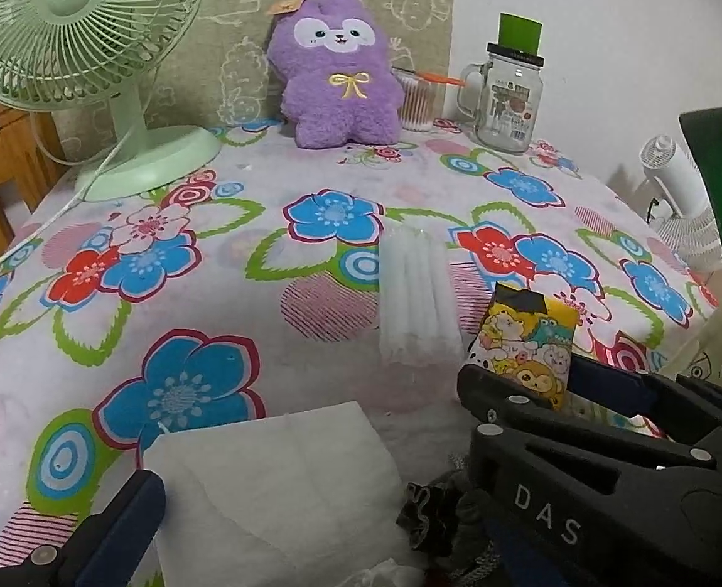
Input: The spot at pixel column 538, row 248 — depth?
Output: Around 283 millimeters.
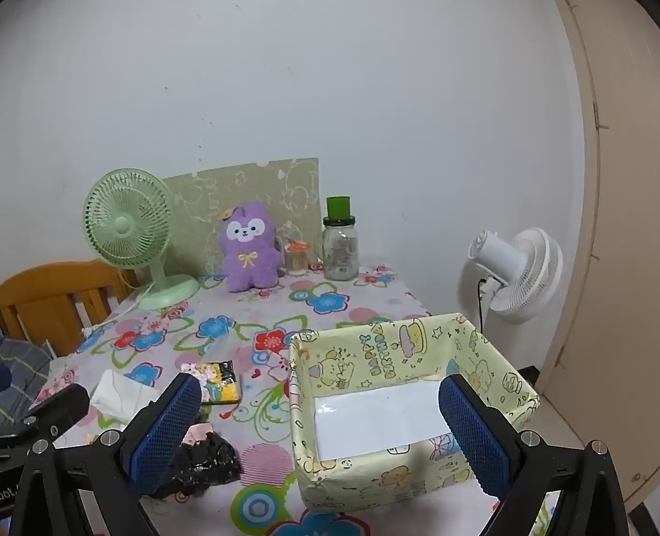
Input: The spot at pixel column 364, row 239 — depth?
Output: Around 784 millimeters.
